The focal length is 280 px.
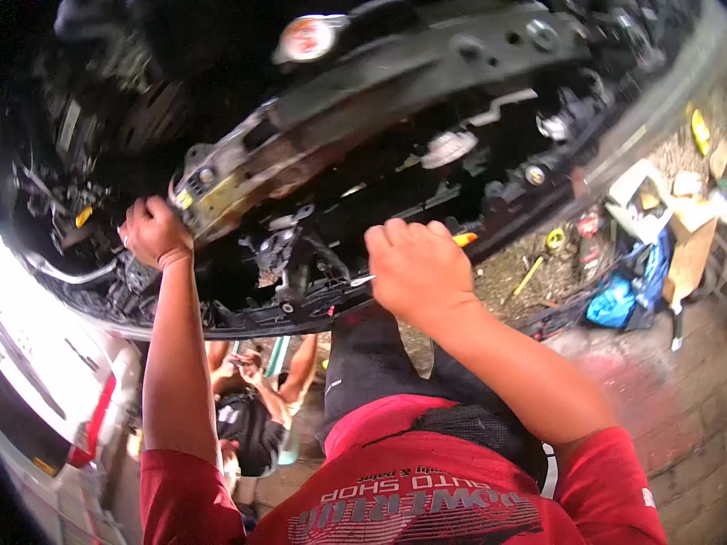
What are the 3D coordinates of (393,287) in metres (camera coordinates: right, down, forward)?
(0.032, 0.016, 0.291)

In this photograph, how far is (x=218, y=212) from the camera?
0.33 metres

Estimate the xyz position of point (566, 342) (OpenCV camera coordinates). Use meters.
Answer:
(1.207, 0.425, 1.318)

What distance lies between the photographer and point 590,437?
188 millimetres

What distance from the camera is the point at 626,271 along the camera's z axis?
0.96 meters

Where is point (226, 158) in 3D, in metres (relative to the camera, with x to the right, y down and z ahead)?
(-0.152, -0.123, 0.260)

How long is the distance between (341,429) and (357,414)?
4.6 centimetres

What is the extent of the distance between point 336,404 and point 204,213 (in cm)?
43.1

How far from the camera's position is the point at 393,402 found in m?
0.46

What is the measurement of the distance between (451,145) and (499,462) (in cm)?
37.4

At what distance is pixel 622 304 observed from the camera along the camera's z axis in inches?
38.29

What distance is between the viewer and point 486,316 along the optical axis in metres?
0.28

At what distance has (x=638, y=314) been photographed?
950mm

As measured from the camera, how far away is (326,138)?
0.25 m

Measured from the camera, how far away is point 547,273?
1164 mm
